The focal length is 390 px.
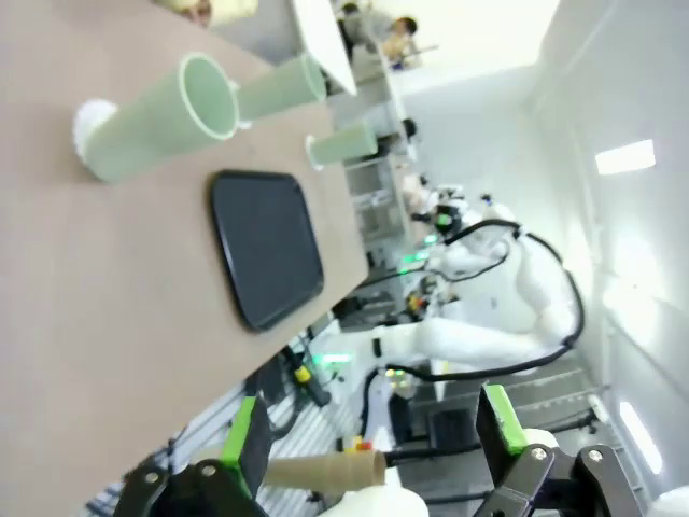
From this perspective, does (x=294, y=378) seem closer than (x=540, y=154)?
Yes

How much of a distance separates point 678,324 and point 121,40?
3.824 metres

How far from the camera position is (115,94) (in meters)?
0.392

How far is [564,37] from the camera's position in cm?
329.6

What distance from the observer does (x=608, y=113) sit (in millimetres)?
3010

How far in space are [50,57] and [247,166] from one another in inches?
16.13

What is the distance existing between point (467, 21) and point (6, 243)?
4395 millimetres

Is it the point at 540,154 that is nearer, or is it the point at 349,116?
the point at 349,116

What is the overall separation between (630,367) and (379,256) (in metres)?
3.035

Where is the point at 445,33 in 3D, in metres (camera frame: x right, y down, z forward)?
(1.076, -2.478, 3.599)

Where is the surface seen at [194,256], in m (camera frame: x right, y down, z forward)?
(-0.202, -0.011, 0.498)

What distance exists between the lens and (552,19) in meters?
3.318

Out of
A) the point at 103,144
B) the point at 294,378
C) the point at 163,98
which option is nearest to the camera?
the point at 163,98

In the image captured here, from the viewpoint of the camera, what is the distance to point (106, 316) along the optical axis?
345mm

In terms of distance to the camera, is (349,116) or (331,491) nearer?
(331,491)

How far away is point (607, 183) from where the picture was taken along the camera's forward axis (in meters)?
3.355

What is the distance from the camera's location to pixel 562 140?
13.708ft

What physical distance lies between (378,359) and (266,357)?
520 mm

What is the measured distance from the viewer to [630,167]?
2863mm

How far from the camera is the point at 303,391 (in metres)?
0.964

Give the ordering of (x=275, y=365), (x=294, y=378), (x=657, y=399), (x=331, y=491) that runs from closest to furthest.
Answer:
(x=331, y=491), (x=275, y=365), (x=294, y=378), (x=657, y=399)

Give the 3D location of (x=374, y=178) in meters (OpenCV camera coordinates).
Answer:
(0.328, -0.972, 4.306)

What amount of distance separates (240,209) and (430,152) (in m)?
4.373
